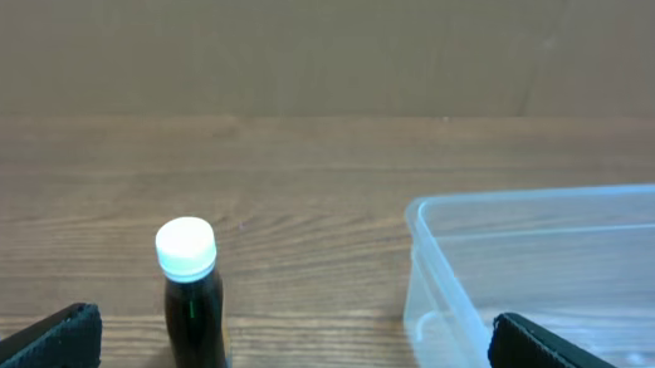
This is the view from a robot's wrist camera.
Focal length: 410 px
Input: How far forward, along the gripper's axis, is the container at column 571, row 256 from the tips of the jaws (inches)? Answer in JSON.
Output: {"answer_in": 6.9}
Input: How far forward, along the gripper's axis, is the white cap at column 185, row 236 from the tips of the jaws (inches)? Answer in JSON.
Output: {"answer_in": 4.0}
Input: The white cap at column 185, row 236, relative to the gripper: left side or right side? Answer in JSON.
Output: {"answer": "left"}
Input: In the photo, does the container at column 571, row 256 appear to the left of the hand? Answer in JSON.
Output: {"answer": false}
